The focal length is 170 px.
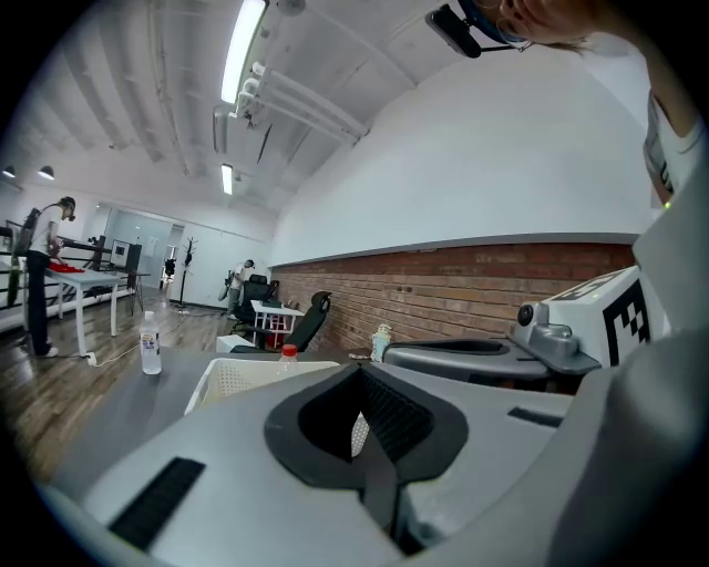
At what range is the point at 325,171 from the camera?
2156 millimetres

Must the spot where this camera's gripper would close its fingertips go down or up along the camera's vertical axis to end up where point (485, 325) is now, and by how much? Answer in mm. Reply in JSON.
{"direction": "down", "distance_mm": 135}

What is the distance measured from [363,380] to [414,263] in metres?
0.942

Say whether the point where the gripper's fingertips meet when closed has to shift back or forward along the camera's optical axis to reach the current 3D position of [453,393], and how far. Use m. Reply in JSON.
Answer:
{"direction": "back", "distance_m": 0.051}

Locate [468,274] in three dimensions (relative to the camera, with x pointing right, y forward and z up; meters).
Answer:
(0.532, 0.711, 0.036)

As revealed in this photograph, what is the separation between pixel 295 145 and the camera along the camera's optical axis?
6.917 ft

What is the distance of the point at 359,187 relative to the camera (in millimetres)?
1337

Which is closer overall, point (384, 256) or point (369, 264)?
point (384, 256)

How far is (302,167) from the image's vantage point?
8.462 ft

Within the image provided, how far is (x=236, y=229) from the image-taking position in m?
3.883

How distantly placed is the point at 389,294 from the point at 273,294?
3217mm

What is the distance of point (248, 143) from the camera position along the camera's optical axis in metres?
1.606

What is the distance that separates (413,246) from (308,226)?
1685mm

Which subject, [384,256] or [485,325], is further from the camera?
[384,256]

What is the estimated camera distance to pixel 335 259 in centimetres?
169.1

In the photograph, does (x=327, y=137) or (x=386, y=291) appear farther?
(x=327, y=137)

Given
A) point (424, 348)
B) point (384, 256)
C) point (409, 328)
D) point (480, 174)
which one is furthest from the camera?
point (384, 256)

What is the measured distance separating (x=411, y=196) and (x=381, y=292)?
636 mm

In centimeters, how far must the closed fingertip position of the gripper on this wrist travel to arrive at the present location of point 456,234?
74.2

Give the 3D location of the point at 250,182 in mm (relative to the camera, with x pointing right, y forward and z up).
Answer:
(-2393, 3124, 2275)

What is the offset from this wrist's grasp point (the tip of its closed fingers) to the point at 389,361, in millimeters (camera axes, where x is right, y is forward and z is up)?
(16, 3, -4)

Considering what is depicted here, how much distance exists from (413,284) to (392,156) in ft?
3.143

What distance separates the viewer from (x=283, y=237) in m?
3.378

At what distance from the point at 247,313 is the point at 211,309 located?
2.065m

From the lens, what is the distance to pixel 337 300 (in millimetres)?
1532

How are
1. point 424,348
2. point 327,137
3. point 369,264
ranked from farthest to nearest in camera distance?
point 327,137
point 369,264
point 424,348

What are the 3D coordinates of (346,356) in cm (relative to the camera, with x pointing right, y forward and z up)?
(-5.8, 93.1, -43.6)
